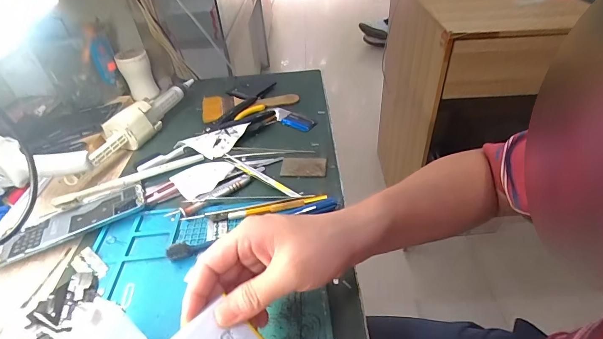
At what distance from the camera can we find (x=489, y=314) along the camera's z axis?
108.7 cm

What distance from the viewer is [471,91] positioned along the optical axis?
803mm

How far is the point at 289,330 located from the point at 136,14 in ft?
1.881

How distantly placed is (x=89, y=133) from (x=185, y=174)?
17.7 cm

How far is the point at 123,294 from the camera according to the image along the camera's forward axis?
0.323m

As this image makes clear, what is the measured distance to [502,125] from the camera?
1.498 m

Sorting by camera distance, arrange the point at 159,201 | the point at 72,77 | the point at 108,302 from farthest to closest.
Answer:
the point at 72,77 > the point at 159,201 > the point at 108,302

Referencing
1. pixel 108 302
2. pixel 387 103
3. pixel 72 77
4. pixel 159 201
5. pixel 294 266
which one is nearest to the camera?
pixel 294 266

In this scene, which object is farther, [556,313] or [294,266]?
[556,313]

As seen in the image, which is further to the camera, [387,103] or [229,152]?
[387,103]

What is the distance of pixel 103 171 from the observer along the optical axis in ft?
1.580

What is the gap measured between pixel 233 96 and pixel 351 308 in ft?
1.381

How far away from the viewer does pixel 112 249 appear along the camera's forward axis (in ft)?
1.205

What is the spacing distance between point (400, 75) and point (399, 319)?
0.803 m

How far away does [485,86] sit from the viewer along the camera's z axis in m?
0.794

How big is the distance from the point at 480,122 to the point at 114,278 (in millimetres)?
1555

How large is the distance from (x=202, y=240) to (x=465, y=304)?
1.042m

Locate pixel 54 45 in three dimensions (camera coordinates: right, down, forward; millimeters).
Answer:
(-390, -196, 529)

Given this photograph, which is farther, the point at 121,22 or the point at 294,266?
the point at 121,22

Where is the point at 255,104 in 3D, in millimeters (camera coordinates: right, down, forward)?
(-78, -111, 568)

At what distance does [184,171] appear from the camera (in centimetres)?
44.3

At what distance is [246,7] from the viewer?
6.610 ft

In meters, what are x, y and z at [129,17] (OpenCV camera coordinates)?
(-0.301, -0.266, 0.587)
